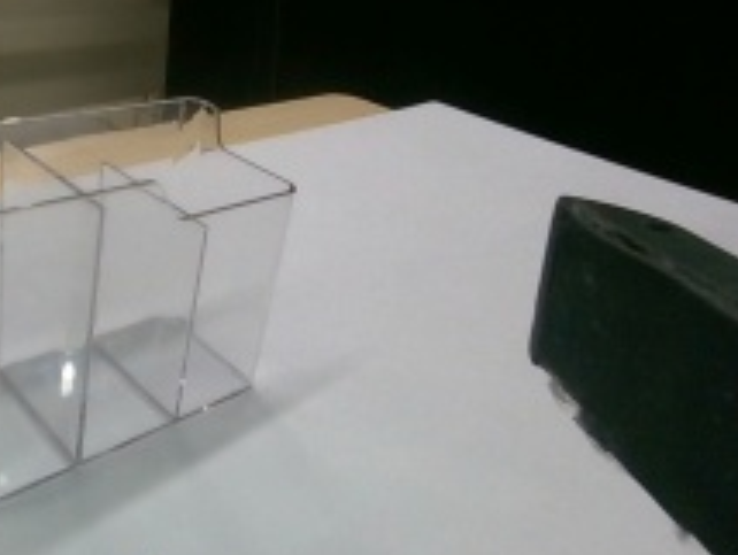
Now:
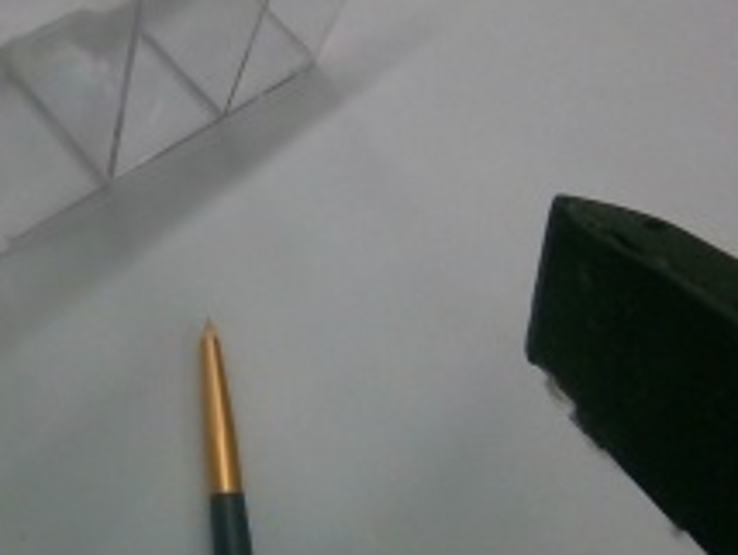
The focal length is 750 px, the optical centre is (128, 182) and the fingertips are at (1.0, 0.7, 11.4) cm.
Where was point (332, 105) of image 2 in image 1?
[269, 417]
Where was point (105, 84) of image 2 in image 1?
[74, 385]
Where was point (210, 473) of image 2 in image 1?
out of view
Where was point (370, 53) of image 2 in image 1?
[296, 382]
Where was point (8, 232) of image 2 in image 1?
out of view
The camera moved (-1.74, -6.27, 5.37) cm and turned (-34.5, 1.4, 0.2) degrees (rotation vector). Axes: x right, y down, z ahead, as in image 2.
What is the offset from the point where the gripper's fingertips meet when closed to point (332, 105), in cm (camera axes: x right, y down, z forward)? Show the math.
Same point in image 1: (269, 417)
Lens distortion: small
With the camera's turn undone = (269, 417) rotated by (34.5, -1.4, -0.2) degrees = (249, -49)
Parallax in y = -49 - 105 = -154 px
Pixels from centre = -49 - 182 = -231 px
Depth = (focal length * move down - pixels from centre * move ahead) / parallax = (750 * (-6.27) - (-231) * 5.37) / (-154) = (-4702.5 - (-1240.47)) / (-154) = -3462.03 / (-154) = 22.5 cm
Right of the camera = (x - centre x) * depth / focal length = (332 - 128) * 22.5 / 750 = 6.1 cm
Down from the camera = (y - centre y) * depth / focal length = (105 - 182) * 22.5 / 750 = -2.3 cm
From the fingertips = (right, down, depth) - fingertips = (6.1, -2.3, 22.5) - (1.0, 0.7, 11.4) = (5.1, -3.0, 11.1) cm
If I closed now, would that point be between the fingertips? no
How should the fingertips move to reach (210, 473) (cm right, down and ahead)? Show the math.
Same point in image 1: out of view, so can't triangulate
Depth by eye ≈ 16.5 cm
Right of the camera = (x - centre x) * depth / focal length = (210 - 128) * 16.5 / 750 = 1.8 cm
Down from the camera = (y - centre y) * depth / focal length = (473 - 182) * 16.5 / 750 = 6.4 cm
From the fingertips = (right, down, depth) - fingertips = (1.8, 6.4, 16.5) - (1.0, 0.7, 11.4) = (0.8, 5.7, 5.1) cm
If I closed now, would that point be between the fingertips? no
